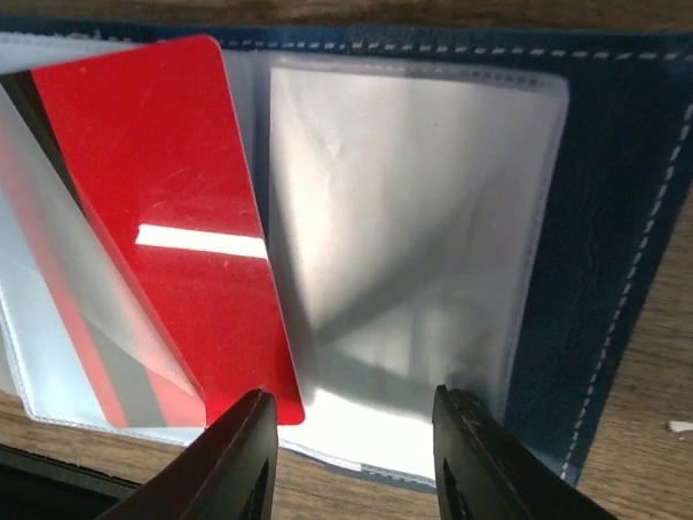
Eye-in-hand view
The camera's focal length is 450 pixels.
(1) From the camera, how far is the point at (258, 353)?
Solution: 99 mm
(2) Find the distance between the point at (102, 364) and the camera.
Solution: 114 mm
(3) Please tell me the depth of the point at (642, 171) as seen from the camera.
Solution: 76 mm
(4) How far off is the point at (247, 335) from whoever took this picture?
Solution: 98 mm
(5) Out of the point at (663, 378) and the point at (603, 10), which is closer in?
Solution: The point at (603, 10)
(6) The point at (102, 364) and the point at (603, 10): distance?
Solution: 134 mm
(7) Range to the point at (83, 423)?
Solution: 138 mm
